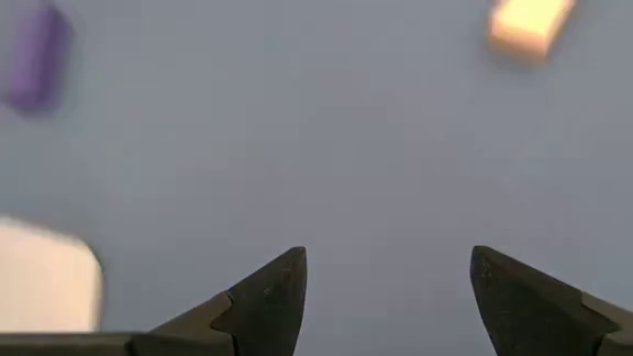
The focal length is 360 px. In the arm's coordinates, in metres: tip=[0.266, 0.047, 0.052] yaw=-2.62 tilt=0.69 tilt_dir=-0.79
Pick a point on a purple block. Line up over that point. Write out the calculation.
Purple block: pixel (40, 42)
Where the gripper would land: (401, 276)
Gap right in the image ≈ -0.239 m
Gap up in the image ≈ 0.158 m
Image right, in the arm's axes = (cos(yaw), sin(yaw)) = (cos(-2.62), sin(-2.62)) = (-0.867, -0.498)
Image up, in the arm's axes = (-sin(yaw), cos(yaw)) = (0.498, -0.867)
Move = gap right · image right + gap up · image up = -0.239 · (-0.867, -0.498) + 0.158 · (0.498, -0.867) = (0.286, -0.018) m
Goal = tip + move = (0.266, 0.047) + (0.286, -0.018) = (0.552, 0.029) m
Distance to move = √(0.286² + (-0.018)²) = 0.287 m
Lined up before moving (within 0.02 m)? 0.287 ≥ 0.02, so no
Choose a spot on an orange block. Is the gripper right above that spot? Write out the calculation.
Orange block: pixel (525, 20)
Where the gripper would land: (401, 276)
Gap right in the image ≈ 0.067 m
Gap up in the image ≈ 0.122 m
Image right, in the arm's axes = (cos(yaw), sin(yaw)) = (cos(-2.62), sin(-2.62)) = (-0.867, -0.498)
Image up, in the arm's axes = (-sin(yaw), cos(yaw)) = (0.498, -0.867)
Move = gap right · image right + gap up · image up = 0.067 · (-0.867, -0.498) + 0.122 · (0.498, -0.867) = (0.003, -0.139) m
Goal = tip + move = (0.266, 0.047) + (0.003, -0.139) = (0.269, -0.092) m
Distance to move = √(0.003² + (-0.139)²) = 0.139 m
Lined up (within 0.02 m)? 0.139 ≥ 0.02, so no
